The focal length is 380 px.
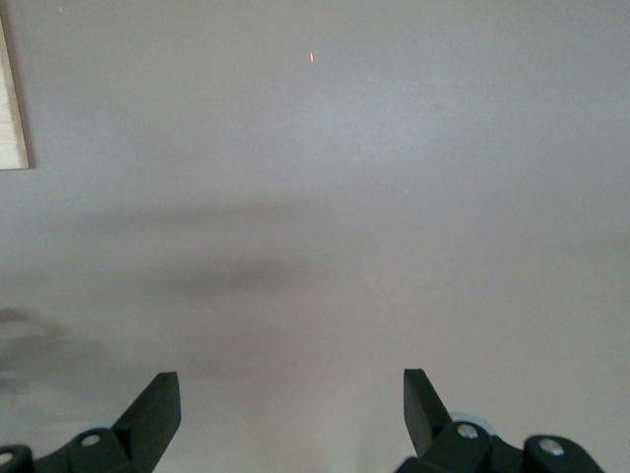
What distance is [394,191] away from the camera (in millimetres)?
564

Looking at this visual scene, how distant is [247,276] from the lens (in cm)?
59.0

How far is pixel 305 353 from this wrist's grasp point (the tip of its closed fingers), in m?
0.47

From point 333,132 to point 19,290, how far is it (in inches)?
21.52

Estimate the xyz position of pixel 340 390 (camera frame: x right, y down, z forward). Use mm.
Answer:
(37, 253, 630)

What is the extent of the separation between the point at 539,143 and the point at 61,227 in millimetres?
723

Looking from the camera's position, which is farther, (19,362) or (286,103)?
(19,362)

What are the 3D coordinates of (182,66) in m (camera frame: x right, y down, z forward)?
(-0.189, -0.240, 0.529)

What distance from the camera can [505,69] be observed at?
1.738 feet

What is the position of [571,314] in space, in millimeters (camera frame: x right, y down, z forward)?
(406, 123, 603)

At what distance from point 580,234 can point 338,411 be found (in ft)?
1.56

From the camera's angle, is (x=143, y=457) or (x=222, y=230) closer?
(x=143, y=457)

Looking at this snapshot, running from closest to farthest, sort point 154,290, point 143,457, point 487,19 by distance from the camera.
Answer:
1. point 143,457
2. point 487,19
3. point 154,290

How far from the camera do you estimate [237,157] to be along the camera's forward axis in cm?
55.4

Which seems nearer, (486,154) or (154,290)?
(486,154)

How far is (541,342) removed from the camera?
613mm

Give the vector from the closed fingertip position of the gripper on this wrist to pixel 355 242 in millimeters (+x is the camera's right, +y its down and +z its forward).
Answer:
(69, -52, 416)

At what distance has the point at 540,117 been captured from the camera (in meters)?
0.54

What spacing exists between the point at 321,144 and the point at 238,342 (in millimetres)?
336

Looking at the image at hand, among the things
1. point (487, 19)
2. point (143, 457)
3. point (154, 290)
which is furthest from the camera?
point (154, 290)

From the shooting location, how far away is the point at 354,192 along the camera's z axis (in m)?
0.56

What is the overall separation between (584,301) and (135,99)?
2.448 feet

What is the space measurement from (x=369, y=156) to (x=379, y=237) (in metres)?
0.12

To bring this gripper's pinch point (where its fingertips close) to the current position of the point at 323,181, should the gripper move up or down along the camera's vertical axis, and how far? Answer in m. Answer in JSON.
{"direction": "up", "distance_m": 0.142}

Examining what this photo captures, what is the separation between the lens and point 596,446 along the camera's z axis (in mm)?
651

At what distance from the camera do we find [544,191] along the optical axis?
1.850ft

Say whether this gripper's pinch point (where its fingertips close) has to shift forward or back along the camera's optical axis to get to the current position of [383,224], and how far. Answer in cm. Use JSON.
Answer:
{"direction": "forward", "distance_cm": 41.0}
